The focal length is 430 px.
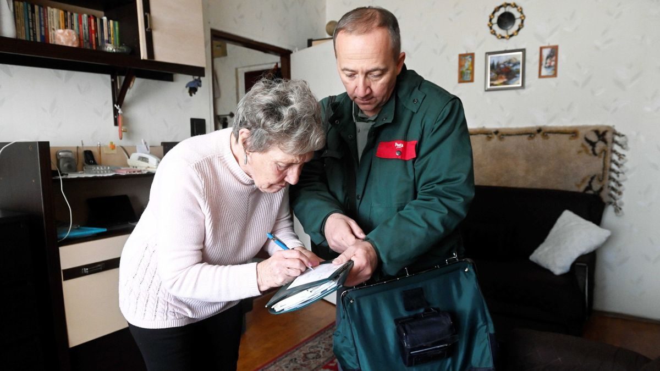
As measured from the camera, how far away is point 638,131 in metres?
2.90

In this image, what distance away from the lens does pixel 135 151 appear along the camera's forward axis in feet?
8.59

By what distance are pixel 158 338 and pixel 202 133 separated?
213 cm

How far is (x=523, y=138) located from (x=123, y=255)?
116 inches

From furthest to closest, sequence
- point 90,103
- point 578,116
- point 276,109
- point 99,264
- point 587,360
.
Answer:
point 578,116 → point 90,103 → point 99,264 → point 587,360 → point 276,109

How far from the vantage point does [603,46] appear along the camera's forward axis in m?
2.94

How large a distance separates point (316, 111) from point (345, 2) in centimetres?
342

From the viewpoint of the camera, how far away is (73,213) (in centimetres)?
231

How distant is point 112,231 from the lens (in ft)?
7.13

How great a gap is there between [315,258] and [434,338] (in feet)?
1.13

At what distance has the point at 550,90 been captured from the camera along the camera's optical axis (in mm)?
3146

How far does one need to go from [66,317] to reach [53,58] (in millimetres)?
1217

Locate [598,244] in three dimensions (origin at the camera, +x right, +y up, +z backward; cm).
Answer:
(161, -36, -257)

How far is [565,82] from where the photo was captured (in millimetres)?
3086

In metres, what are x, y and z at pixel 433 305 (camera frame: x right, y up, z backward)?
(0.27, -0.31, -1.10)

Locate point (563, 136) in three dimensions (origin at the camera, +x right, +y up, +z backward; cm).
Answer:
(170, 36, -310)

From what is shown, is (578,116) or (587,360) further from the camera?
(578,116)

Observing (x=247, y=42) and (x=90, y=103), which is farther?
(x=247, y=42)

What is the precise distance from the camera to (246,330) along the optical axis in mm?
2867

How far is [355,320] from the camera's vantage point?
105 centimetres

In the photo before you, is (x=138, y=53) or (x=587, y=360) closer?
(x=587, y=360)

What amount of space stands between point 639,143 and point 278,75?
117 inches

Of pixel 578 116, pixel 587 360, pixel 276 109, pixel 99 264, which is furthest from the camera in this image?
pixel 578 116
